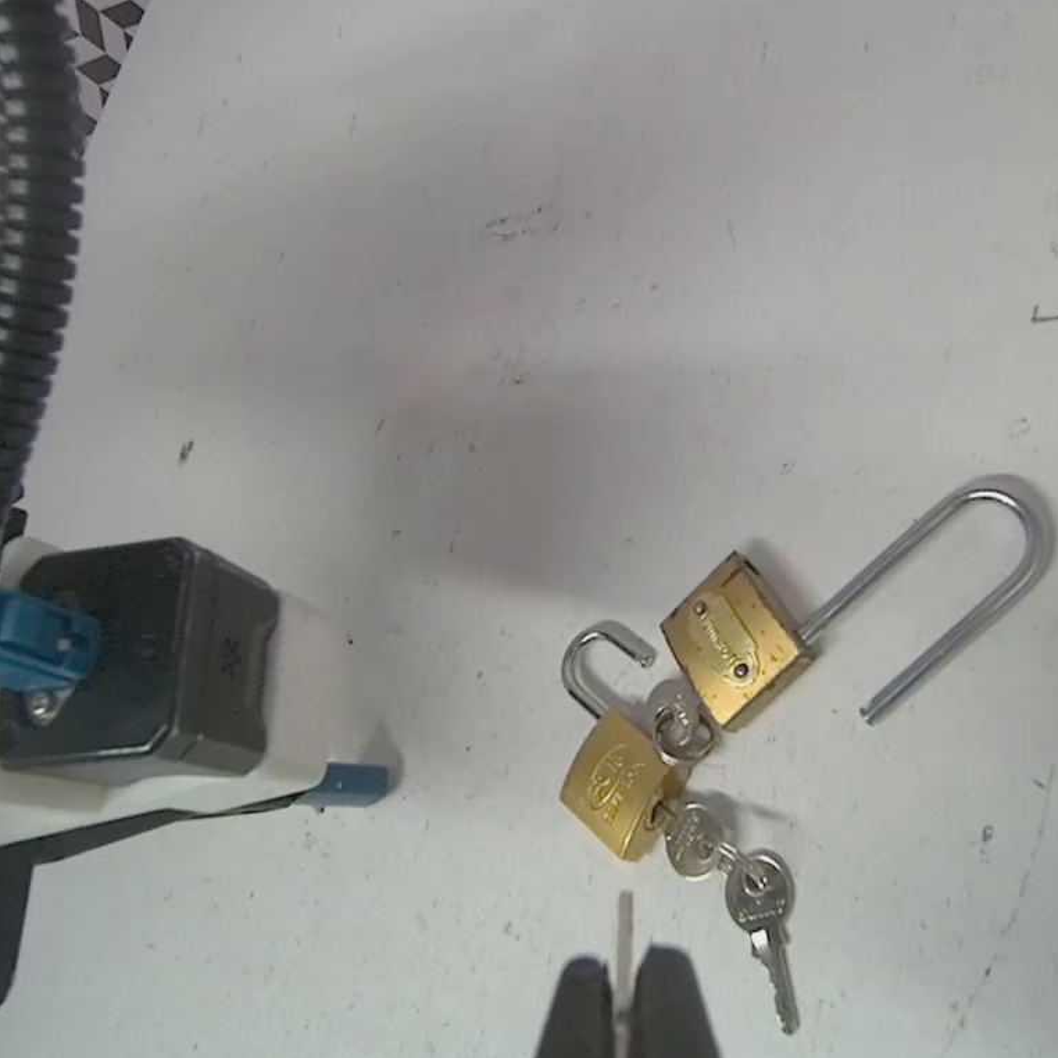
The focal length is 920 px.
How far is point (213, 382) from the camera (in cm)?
44.0
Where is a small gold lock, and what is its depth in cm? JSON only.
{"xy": [624, 785], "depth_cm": 21.4}
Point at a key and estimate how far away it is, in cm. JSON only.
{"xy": [762, 889], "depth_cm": 19.6}
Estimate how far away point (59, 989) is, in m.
0.354
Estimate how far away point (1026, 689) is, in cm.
17.8
